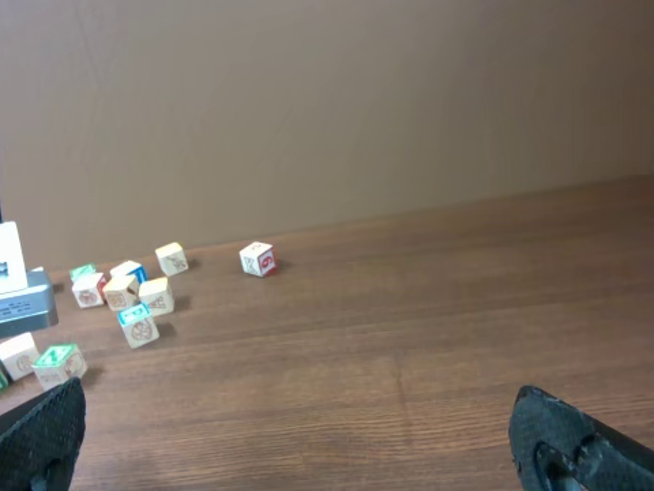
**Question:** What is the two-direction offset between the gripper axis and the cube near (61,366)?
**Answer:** 21.5 centimetres to the left, then 19.3 centimetres down

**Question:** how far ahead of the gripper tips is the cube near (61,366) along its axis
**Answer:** 24.2 centimetres

